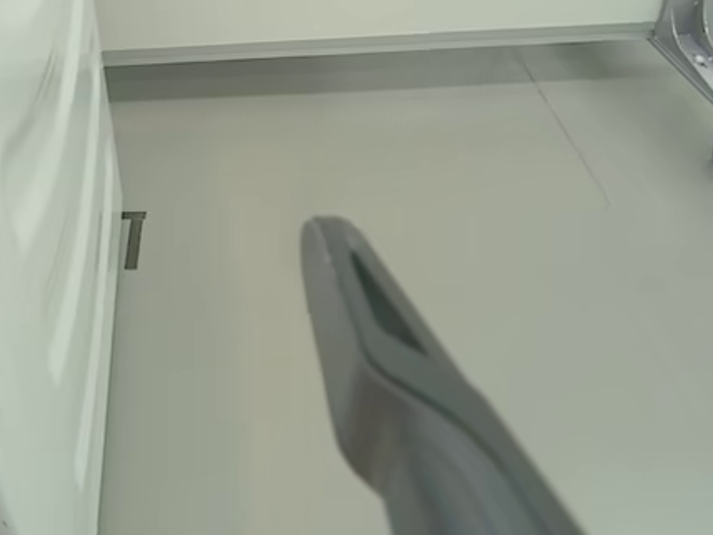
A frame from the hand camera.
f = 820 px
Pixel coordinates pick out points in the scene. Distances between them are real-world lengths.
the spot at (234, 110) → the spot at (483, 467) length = 84.1cm
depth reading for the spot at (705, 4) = 90.5cm
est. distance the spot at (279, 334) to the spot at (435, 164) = 27.1cm
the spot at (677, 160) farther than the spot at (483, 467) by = 78.9cm
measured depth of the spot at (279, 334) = 65.7cm
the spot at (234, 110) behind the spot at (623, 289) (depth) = 15.3cm
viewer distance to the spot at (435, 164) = 83.8cm
